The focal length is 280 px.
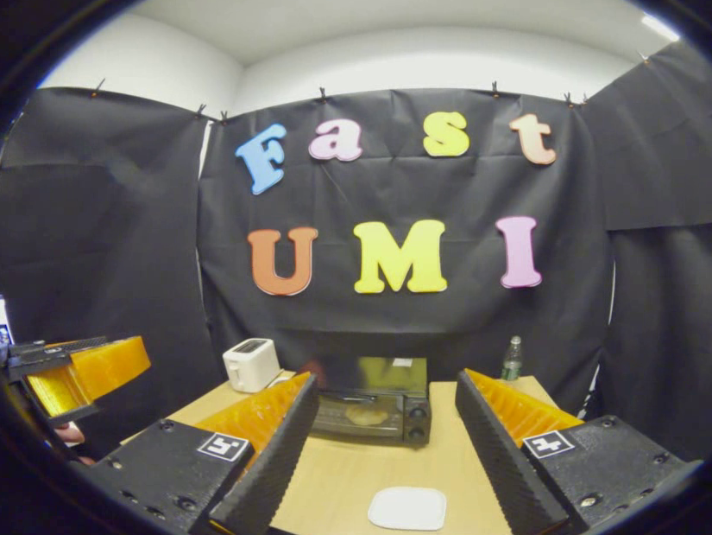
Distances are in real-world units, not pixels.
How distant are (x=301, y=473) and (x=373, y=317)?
0.713m

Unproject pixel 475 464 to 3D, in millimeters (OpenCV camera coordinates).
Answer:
(248, 499, 417)

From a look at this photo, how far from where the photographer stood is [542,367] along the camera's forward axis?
890 millimetres

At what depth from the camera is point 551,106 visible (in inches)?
34.17

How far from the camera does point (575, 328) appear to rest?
2.792 feet

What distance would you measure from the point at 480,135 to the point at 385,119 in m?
0.425

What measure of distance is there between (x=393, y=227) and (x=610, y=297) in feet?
3.355

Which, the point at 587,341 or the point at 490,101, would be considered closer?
the point at 587,341

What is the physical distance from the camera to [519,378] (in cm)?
72.7

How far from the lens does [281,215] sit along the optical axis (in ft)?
3.612

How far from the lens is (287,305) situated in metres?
1.087

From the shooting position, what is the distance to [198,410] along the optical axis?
65.9cm

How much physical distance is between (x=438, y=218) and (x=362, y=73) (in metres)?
0.981

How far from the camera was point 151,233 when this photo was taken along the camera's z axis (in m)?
0.904

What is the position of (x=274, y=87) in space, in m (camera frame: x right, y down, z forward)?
(-0.473, -1.087, 1.133)

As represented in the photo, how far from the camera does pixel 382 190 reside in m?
1.058

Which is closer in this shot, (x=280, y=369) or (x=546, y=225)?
(x=546, y=225)

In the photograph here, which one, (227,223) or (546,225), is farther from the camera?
(227,223)

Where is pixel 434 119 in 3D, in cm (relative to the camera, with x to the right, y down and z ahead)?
(32.8, -74.3, 102.1)

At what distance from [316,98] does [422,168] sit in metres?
0.678

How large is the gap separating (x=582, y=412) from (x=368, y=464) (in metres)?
1.160
